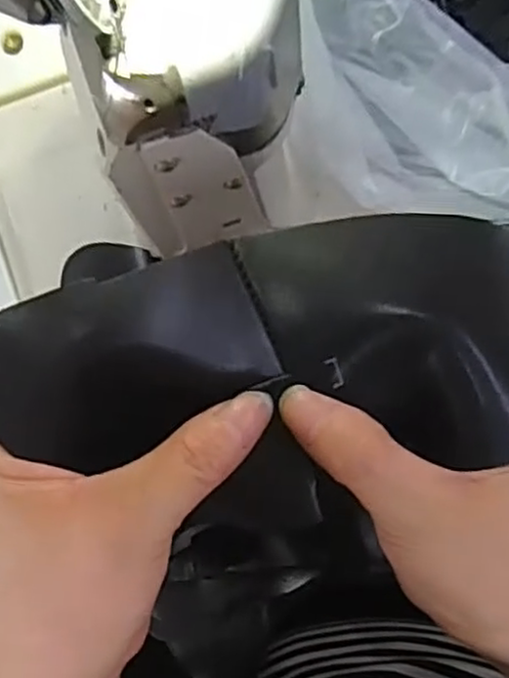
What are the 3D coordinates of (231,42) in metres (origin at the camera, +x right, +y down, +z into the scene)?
(-0.006, -0.076, 0.211)

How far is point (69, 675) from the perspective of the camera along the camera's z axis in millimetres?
186

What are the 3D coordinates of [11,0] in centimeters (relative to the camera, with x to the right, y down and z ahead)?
(-5.8, -7.7, 18.9)

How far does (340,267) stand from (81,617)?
0.132 meters

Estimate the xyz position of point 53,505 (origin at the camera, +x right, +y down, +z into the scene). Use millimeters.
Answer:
(-58, 49, 191)

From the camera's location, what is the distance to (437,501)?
204mm

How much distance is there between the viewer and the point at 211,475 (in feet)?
0.662

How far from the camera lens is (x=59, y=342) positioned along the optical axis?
0.655 ft

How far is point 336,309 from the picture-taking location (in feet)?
0.727

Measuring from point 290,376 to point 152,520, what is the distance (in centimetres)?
6.3

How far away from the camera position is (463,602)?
214mm

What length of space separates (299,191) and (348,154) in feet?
0.160

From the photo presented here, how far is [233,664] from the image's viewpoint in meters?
0.323

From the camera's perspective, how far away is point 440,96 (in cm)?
32.2

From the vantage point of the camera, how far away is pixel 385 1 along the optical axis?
0.305 meters

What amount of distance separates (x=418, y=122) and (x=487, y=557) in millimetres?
196

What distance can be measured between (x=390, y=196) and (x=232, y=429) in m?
0.161
